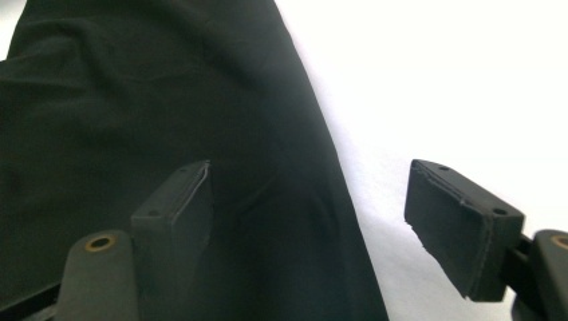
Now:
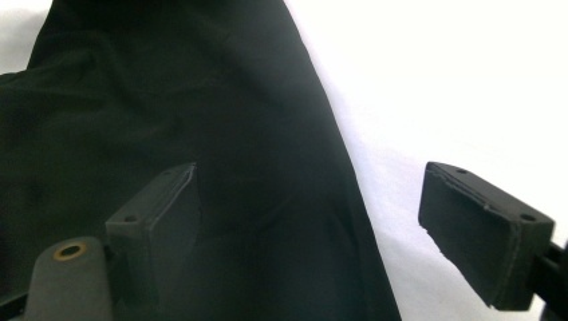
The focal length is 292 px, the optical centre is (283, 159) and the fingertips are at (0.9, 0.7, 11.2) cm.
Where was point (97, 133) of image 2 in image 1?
[78, 121]
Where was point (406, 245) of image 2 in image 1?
[390, 224]
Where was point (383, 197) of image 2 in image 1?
[367, 177]
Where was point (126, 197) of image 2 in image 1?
[108, 184]
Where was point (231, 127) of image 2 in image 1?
[212, 112]
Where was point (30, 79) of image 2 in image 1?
[8, 69]
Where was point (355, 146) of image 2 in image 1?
[337, 128]
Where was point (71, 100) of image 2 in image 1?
[51, 89]
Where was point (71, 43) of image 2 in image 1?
[50, 31]
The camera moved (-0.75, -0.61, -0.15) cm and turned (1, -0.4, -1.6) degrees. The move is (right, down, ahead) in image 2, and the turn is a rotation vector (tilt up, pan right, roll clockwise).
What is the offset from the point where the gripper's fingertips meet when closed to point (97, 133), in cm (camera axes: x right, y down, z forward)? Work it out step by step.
Match in image 1: (78, 121)
Lens distortion: small
Without the rotation = (78, 121) rotated by (-1, 0.4, 1.6) degrees = (83, 121)
Disparity in x = 83 - 97 = -14 px
Pixels from centre = 83 - 283 = -200 px
Depth = (focal length * move right - pixels from centre * move ahead) / disparity = (292 * (-0.75) - (-200) * (-0.15)) / (-14) = (-219 - 30) / (-14) = -249 / (-14) = 17.8 cm
Right of the camera = (x - centre x) * depth / focal length = (97 - 283) * 17.8 / 292 = -11.3 cm
Down from the camera = (y - centre y) * depth / focal length = (133 - 159) * 17.8 / 292 = -1.6 cm
Offset = (right, down, depth) - fingertips = (-11.3, -1.6, 17.8) - (0.9, 0.7, 11.2) = (-12.2, -2.3, 6.6) cm
Is that point where the fingertips would close? no
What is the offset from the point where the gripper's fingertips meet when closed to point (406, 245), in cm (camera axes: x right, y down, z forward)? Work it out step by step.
Match in image 1: (390, 224)
Lens distortion: small
Without the rotation = (390, 224) rotated by (-1, 0.4, 1.6) degrees = (391, 233)
Disparity in x = 391 - 406 = -15 px
Pixels from centre = 391 - 283 = 108 px
Depth = (focal length * move right - pixels from centre * move ahead) / disparity = (292 * (-0.75) - 108 * (-0.15)) / (-15) = (-219 - (-16.2)) / (-15) = -202.8 / (-15) = 13.5 cm
Right of the camera = (x - centre x) * depth / focal length = (406 - 283) * 13.5 / 292 = 5.7 cm
Down from the camera = (y - centre y) * depth / focal length = (245 - 159) * 13.5 / 292 = 4.0 cm
Offset = (right, down, depth) - fingertips = (5.7, 4.0, 13.5) - (0.9, 0.7, 11.2) = (4.8, 3.3, 2.3) cm
Is that point where the fingertips would close? no
